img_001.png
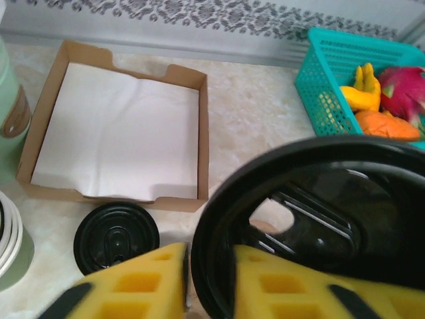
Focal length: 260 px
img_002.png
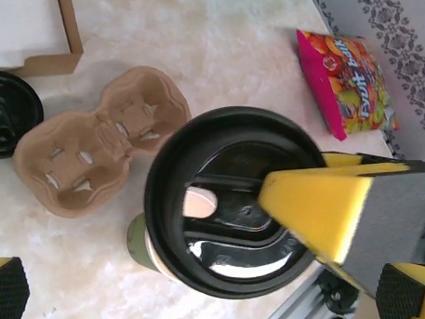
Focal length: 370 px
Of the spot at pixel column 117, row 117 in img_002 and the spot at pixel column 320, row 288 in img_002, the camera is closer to the spot at pixel column 117, row 117 in img_002.
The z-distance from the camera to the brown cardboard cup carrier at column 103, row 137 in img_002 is 410mm.
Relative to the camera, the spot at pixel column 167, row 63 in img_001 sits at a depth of 468mm.
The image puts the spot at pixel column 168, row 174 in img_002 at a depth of 156mm.
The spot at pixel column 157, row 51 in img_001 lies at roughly 481mm from the camera.
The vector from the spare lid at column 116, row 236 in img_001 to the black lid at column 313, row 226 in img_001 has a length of 262mm.
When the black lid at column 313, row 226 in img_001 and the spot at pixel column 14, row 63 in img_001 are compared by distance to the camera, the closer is the black lid at column 313, row 226 in img_001.
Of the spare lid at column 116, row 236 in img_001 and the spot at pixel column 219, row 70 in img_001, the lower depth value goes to the spare lid at column 116, row 236 in img_001.
